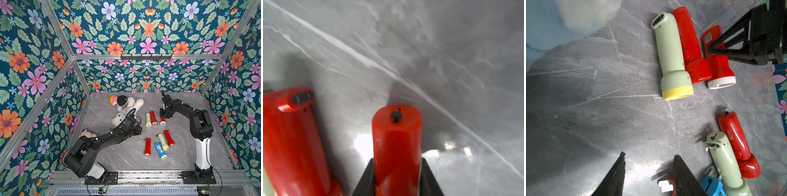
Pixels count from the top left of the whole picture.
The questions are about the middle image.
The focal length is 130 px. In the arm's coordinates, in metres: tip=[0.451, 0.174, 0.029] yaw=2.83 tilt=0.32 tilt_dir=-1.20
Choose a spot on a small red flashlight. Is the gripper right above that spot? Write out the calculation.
Small red flashlight: pixel (396, 139)
Spot straight below the gripper: (395, 165)
Offset right in the picture ≈ 0.005 m
Offset up in the picture ≈ 0.034 m
Picture right, in the arm's axes = (cos(yaw), sin(yaw)) = (cos(2.83), sin(2.83)) = (-0.952, 0.307)
Picture up, in the arm's axes = (-sin(yaw), cos(yaw)) = (-0.307, -0.952)
Move = offset right × picture right + offset up × picture up = 0.005 × (-0.952, 0.307) + 0.034 × (-0.307, -0.952) = (-0.015, -0.031) m
New position = tip + move = (0.451, 0.174) + (-0.015, -0.031) = (0.436, 0.143) m
Length of the move = √((-0.015)² + (-0.031)²) = 0.034 m
Lined up (within 0.02 m)? 0.034 ≥ 0.02, so no
